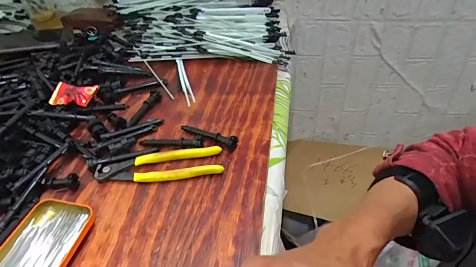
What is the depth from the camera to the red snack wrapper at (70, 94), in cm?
54.0
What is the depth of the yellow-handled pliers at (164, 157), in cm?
43.7
